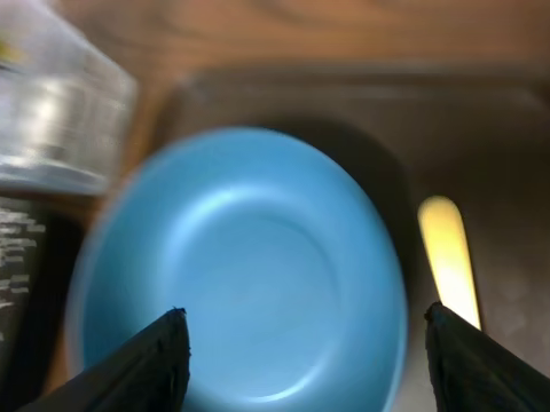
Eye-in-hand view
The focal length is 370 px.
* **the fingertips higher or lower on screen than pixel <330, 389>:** higher
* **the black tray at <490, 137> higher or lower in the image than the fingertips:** higher
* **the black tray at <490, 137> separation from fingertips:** 18.1 centimeters
